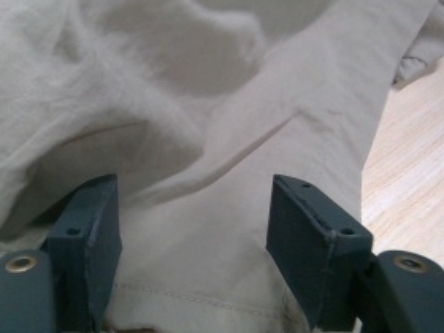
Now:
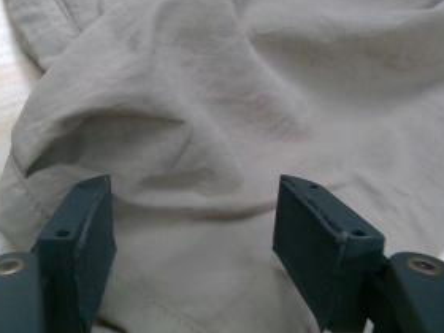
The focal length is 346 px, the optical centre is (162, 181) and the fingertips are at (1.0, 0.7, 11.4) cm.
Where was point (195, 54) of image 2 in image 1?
[63, 64]
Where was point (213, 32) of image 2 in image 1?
[95, 54]
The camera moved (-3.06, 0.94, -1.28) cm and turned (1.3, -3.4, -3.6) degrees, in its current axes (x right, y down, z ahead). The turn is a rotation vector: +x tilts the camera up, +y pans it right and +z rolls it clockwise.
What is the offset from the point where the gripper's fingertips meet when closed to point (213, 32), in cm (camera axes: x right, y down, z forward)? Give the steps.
In image 1: (95, 54)
Lens distortion: small
Without the rotation = (95, 54) rotated by (-1.3, 3.4, 3.6) degrees = (124, 61)
Shift in x = 124 - 213 = -89 px
Pixels from centre = 124 - 162 = -38 px
Depth = (focal length * move right - pixels from centre * move ahead) / shift = (346 * (-3.06) - (-38) * (-1.28)) / (-89) = (-1058.76 - 48.64) / (-89) = -1107.4 / (-89) = 12.4 cm
Right of the camera = (x - centre x) * depth / focal length = (213 - 162) * 12.4 / 346 = 1.8 cm
Down from the camera = (y - centre y) * depth / focal length = (32 - 181) * 12.4 / 346 = -5.3 cm
Offset = (right, down, depth) - fingertips = (1.8, -5.3, 12.4) - (1.0, 0.7, 11.4) = (0.8, -6.0, 1.0) cm
If I closed now, would that point be between the fingertips? no
